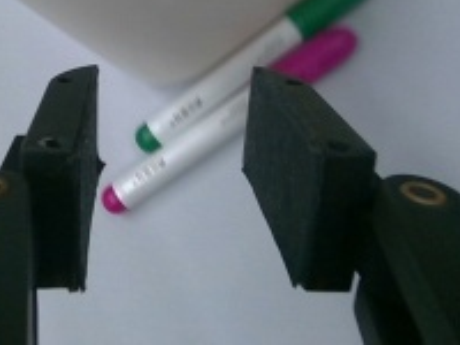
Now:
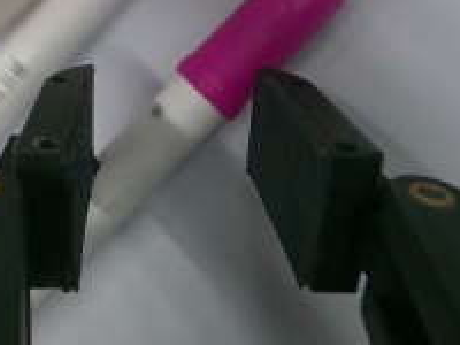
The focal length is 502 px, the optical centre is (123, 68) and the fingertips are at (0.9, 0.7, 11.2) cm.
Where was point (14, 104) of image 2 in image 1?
[193, 120]
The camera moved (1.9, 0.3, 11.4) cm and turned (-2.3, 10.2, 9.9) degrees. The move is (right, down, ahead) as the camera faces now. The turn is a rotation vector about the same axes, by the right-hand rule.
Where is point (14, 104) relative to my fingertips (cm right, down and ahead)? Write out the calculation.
In image 1: (193, 120)
Lens distortion: small
With the camera's turn undone = (193, 120) rotated by (2.3, -10.2, -9.9) degrees = (110, 94)
Parallax in x = 110 − 14 = 96 px
Pixels from centre = 110 − 123 = -13 px
Depth = (focal length × move right − pixels from centre × move ahead) / parallax = (502 × 1.9 − (-13) × 11.4) / 96 = (953.8 − (-148.2)) / 96 = 1102 / 96 = 11.5 cm
Right of the camera = (x − centre x) × depth / focal length = (14 − 123) × 11.5 / 502 = -2.5 cm
Down from the camera = (y − centre y) × depth / focal length = (104 − 68) × 11.5 / 502 = 0.8 cm
Offset = (right, down, depth) − fingertips = (-2.5, 0.8, 11.5) − (0.9, 0.7, 11.2) = (-3.4, 0.1, 0.3) cm
If I closed now, would that point be between the fingertips? maybe
